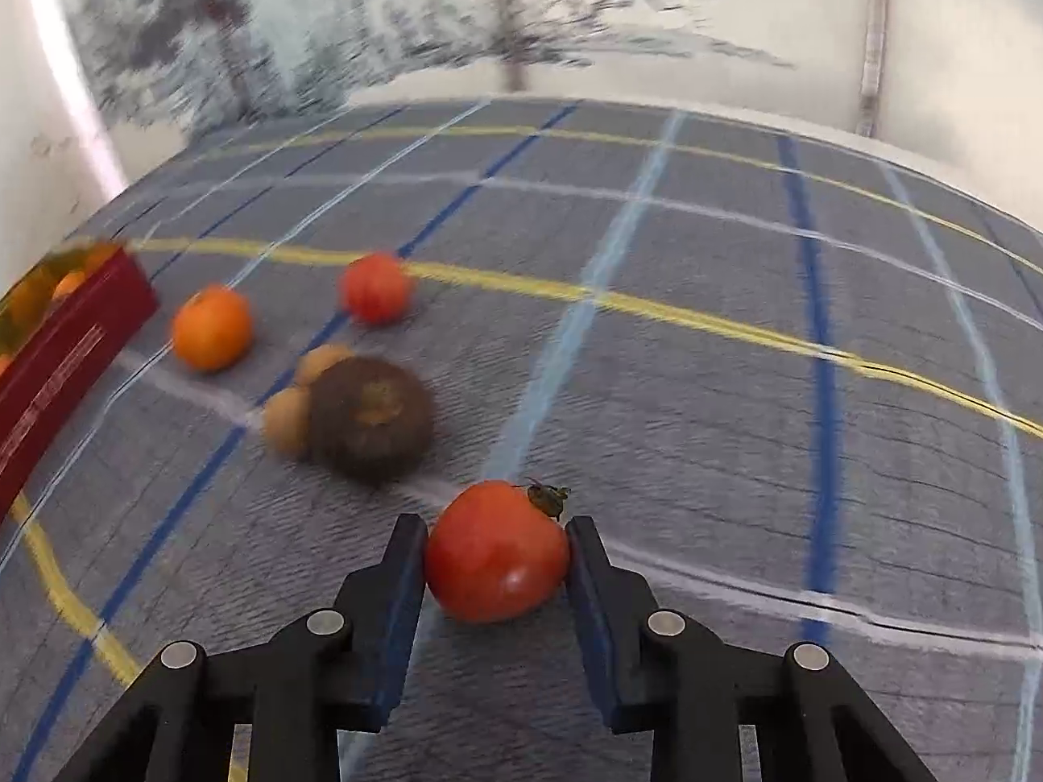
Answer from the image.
Query: The dark brown fruit at (371, 411) — how wide is it in reality?
Result: about 3.8 centimeters
Query: Quick check: how far is the dark brown fruit at (371, 411) from the red tomato at (497, 556)?
Result: about 6.6 centimeters
Query: Which is the more distant of the red tomato at (497, 556) and the dark brown fruit at (371, 411)?
Result: the dark brown fruit
